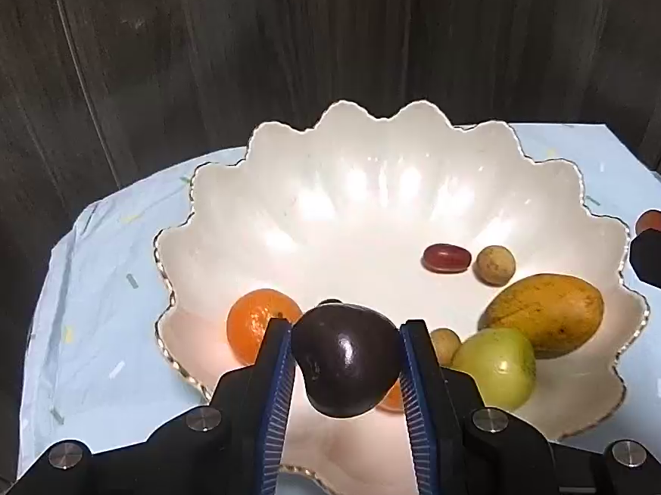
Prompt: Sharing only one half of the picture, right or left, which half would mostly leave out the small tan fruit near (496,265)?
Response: left

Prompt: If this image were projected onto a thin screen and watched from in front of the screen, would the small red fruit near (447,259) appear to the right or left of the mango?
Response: left

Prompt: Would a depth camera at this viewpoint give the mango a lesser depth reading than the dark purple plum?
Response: no

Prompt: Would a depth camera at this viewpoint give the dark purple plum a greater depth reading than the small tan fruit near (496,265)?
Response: no

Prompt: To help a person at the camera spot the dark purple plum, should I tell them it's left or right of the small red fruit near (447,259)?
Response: left

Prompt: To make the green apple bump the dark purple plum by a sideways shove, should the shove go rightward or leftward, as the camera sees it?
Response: leftward

